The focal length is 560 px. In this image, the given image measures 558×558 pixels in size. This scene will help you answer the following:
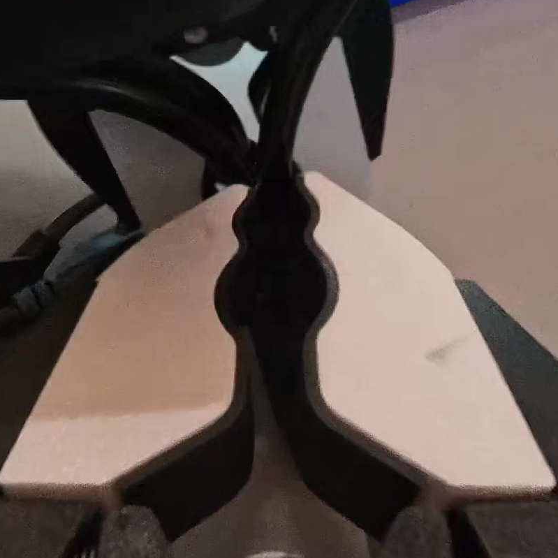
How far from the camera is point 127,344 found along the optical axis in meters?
0.083

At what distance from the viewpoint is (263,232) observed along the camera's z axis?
14.5 cm

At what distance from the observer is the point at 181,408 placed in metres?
0.075

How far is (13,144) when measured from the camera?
1.249 ft

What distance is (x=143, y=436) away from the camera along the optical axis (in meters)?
0.072

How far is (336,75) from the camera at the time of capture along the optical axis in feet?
0.495

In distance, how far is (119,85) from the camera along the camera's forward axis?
13.5cm

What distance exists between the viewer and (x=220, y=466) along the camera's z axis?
75mm

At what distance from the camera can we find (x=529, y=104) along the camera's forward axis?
0.282 meters
